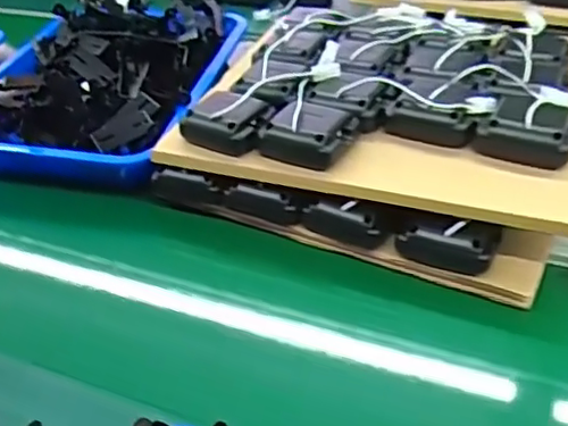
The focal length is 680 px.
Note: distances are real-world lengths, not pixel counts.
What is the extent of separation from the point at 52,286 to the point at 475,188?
468 millimetres

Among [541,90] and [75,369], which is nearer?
[541,90]

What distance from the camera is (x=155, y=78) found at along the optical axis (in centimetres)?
74.6

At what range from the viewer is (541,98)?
0.592 m

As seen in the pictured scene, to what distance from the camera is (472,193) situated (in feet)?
1.815

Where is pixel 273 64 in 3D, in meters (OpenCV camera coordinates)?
(-0.012, -0.146, 0.682)

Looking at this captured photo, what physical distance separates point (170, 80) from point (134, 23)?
86mm

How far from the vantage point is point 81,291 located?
30.08 inches

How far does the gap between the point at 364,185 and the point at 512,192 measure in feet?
0.365

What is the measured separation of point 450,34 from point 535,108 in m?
0.162

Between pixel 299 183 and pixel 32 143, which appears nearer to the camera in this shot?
pixel 299 183

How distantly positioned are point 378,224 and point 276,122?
0.125m

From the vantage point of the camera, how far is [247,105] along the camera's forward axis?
594 millimetres

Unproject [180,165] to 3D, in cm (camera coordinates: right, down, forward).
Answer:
(-9.3, -4.3, 60.3)

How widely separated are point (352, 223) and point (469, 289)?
10.3 centimetres

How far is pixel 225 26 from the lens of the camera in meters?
0.874

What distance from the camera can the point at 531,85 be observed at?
610 millimetres

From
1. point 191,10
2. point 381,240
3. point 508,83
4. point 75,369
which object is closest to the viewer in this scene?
point 381,240

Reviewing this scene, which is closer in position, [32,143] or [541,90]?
[541,90]

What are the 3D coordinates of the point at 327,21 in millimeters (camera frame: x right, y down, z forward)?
(44, -205, 753)

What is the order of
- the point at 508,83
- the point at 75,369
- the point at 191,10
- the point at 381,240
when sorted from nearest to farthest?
the point at 381,240 → the point at 508,83 → the point at 75,369 → the point at 191,10

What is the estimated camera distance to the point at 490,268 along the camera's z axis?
54.6 cm

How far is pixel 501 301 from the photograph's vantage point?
542mm
